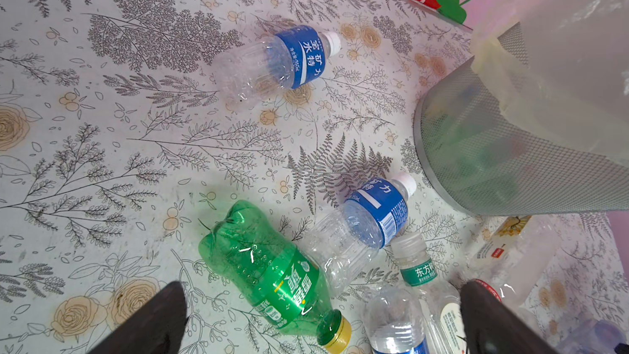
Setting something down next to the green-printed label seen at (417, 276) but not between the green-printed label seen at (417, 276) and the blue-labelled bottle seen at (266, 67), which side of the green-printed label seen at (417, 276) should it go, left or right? Right.
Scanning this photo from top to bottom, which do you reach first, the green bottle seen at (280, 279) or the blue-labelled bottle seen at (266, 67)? The blue-labelled bottle.
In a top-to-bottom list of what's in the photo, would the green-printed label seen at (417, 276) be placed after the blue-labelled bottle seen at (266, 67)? Yes.
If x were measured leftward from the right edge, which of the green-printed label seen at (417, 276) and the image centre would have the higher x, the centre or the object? The centre.
